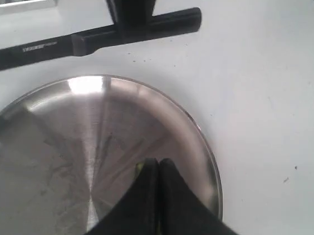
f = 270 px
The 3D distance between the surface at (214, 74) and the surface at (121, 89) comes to 5 in.
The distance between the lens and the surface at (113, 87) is 13 in.
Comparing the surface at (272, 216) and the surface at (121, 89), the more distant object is the surface at (121, 89).
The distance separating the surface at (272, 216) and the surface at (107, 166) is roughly 7 in.
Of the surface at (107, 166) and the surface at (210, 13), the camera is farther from the surface at (210, 13).
